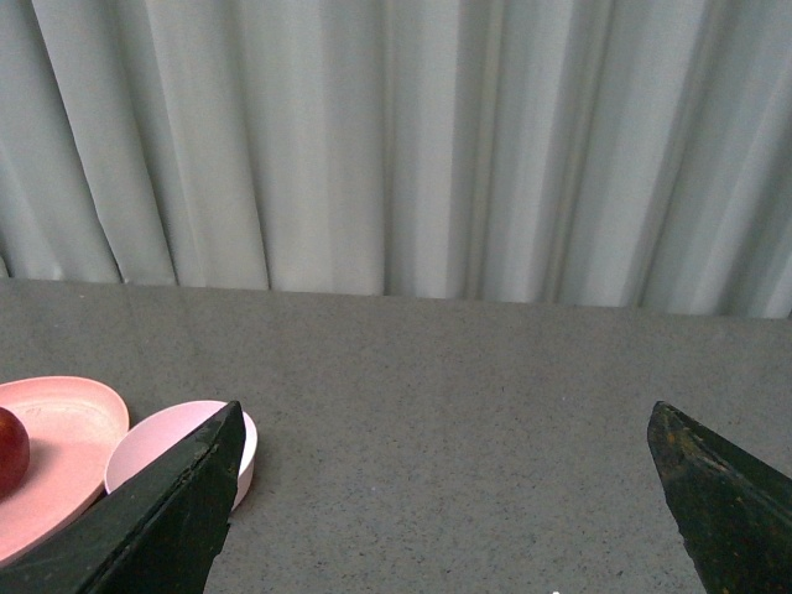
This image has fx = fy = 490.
On the wrist cam picture, the bowl at <157, 432> is away from where the fingers aim, vertically, by 25.2 cm down.
The bowl at <157, 432> lies to the gripper's left.
Ignoring sideways offset, the bowl at <157, 432> is ahead of the fingertips along the approach axis by 24.7 cm.
